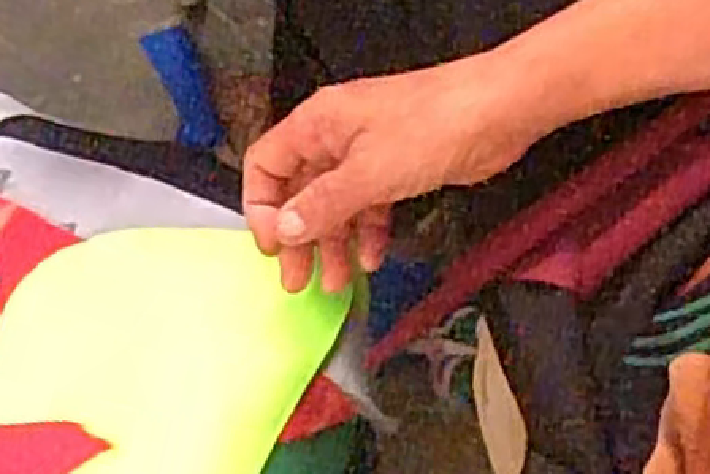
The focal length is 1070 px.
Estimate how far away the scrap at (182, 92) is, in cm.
100.5
